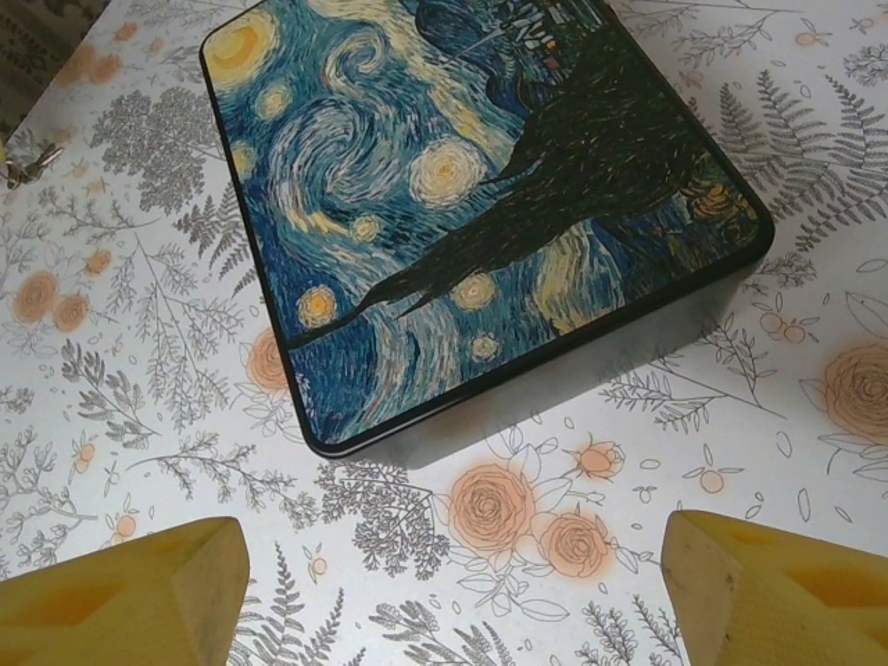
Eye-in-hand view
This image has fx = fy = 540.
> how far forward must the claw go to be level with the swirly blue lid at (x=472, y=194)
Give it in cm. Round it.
about 14 centimetres
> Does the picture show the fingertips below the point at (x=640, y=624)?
no
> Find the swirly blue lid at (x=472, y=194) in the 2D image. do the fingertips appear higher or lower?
lower
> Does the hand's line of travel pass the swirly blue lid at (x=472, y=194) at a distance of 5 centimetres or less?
yes
